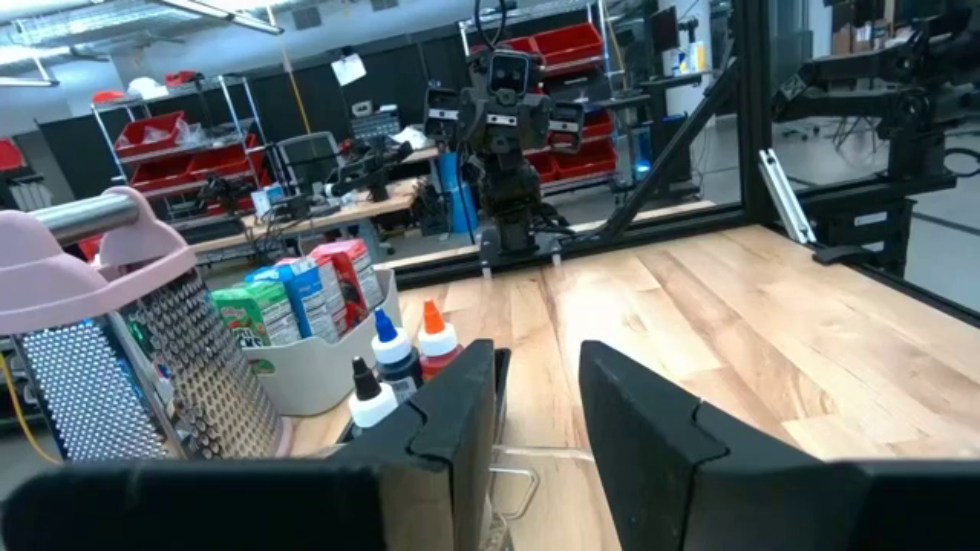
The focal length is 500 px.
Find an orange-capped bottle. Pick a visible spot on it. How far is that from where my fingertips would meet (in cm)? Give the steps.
Where the fingertips would meet: at (539, 367), depth ≈ 11.0 cm
Orange-capped bottle: at (440, 346), depth ≈ 36.1 cm
Ahead = object depth - fingertip depth = 36.1 - 11.0 = 25.1 cm
Right of the fingertips ≈ -4.9 cm
Down from the fingertips ≈ 2.9 cm
Straight-line distance = √(ahead² + right² + down²) = √(25.1² + (-4.9)² + 2.9²) = 25.7 cm
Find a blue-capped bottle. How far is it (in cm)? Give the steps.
Pixel: (400, 366)
Edges: (378, 363), (410, 341)
Span in pixels = √((410 - 378)² + (363 - 341)²) = 39 px
Physical span ≈ 2.8 cm
Depth = focal length · physical span / span in pixels = 500 · 2.8 / 39 = 35.9 cm
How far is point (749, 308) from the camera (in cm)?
50.9
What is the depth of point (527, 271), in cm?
74.9
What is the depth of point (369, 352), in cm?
54.7
